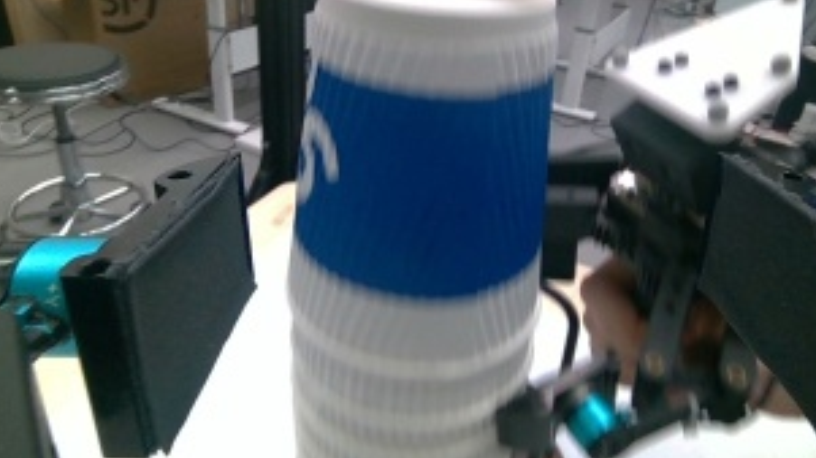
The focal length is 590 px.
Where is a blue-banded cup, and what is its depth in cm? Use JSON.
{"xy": [432, 166], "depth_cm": 14.2}
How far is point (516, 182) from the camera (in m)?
0.151
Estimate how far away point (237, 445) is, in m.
0.378
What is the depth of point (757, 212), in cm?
8.9
